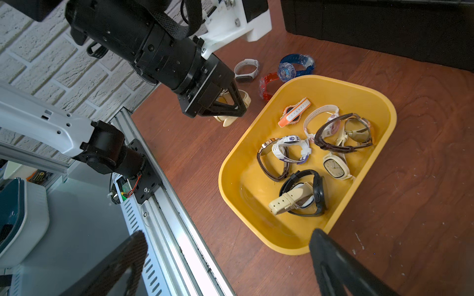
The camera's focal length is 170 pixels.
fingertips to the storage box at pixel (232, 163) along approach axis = 181 mm
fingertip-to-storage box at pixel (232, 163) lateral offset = right 1 mm
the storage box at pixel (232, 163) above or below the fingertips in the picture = above
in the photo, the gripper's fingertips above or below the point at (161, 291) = above
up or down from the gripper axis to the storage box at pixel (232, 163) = down
